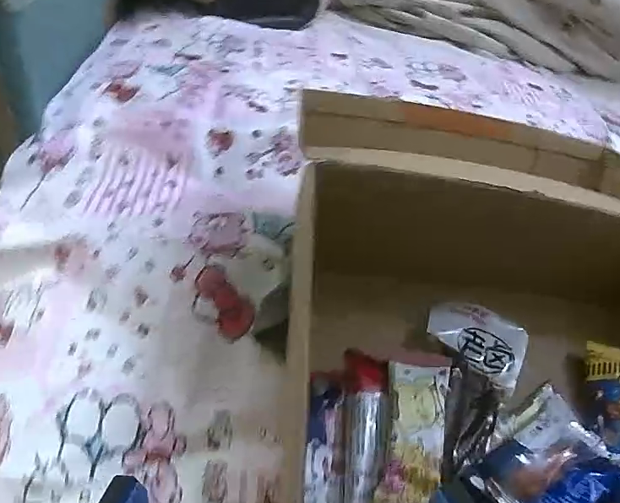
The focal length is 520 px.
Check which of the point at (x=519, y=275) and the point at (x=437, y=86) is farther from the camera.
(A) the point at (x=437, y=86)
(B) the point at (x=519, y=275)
A

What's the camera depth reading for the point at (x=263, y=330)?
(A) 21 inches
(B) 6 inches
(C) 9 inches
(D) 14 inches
D

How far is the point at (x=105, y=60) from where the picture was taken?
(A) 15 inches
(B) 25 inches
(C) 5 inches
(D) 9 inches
B

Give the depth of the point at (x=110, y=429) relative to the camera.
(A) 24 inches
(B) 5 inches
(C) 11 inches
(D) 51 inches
C

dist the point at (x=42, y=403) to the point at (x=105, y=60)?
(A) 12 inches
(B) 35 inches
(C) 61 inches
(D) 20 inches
D

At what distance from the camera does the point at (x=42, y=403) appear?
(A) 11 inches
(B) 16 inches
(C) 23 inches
A

